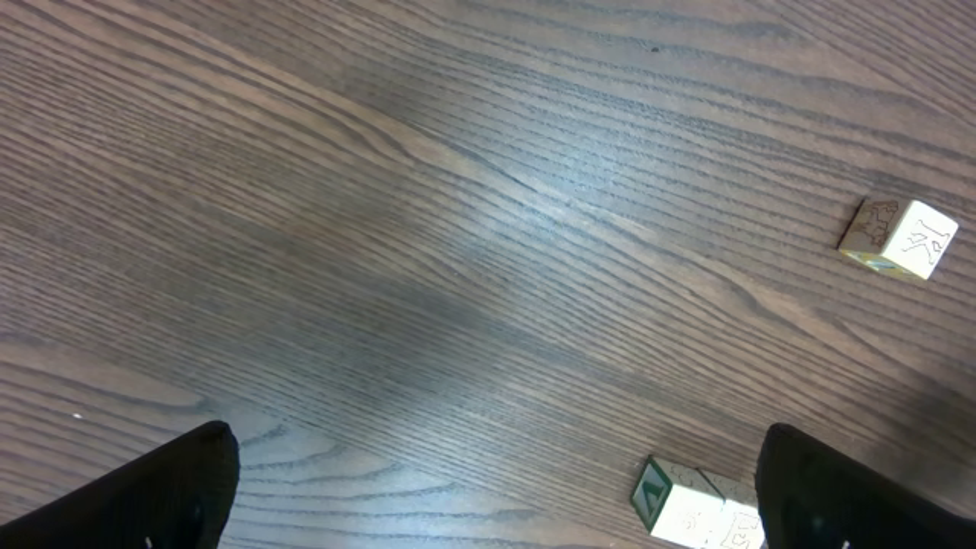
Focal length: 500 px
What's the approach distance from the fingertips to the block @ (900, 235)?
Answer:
approximately 15.1cm
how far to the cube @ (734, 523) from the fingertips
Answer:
approximately 22.3cm
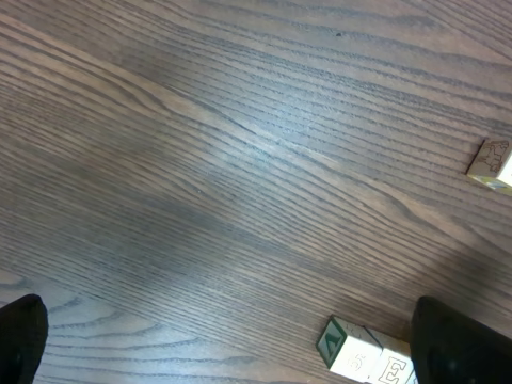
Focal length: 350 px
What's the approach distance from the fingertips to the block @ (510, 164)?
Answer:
approximately 15.0cm
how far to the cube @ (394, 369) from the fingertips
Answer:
approximately 22.3cm
